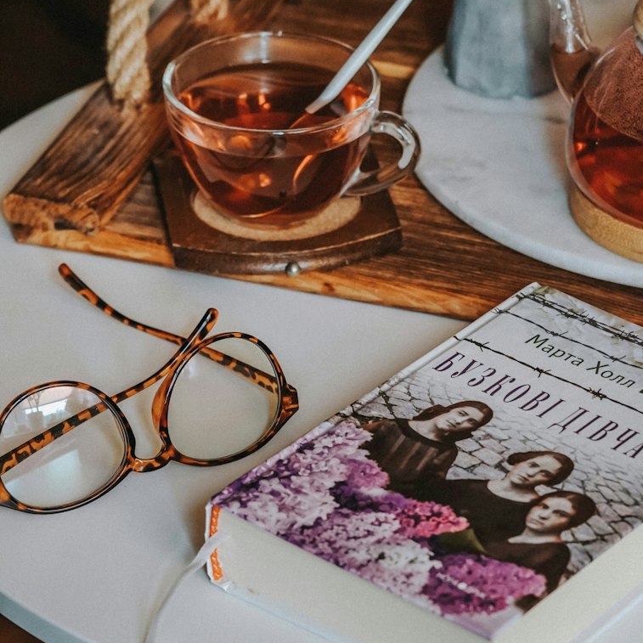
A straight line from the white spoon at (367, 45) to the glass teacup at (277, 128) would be 6.1 cm long.
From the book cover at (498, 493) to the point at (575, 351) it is 10.4 cm.
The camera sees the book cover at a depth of 79.1 cm.
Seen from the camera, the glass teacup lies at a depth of 97.7 cm.
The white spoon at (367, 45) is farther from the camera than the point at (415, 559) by 18.9 cm.
